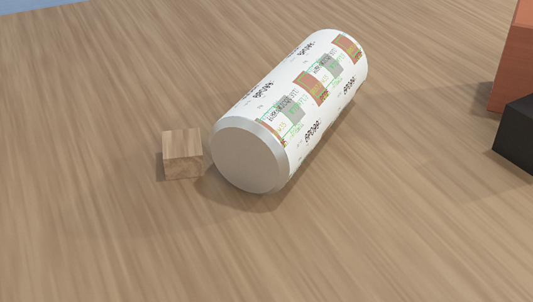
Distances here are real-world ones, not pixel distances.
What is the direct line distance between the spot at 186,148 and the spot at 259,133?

0.06 m

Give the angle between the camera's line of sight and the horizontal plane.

38°

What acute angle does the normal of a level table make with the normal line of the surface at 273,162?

90°

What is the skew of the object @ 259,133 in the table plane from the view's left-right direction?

62°

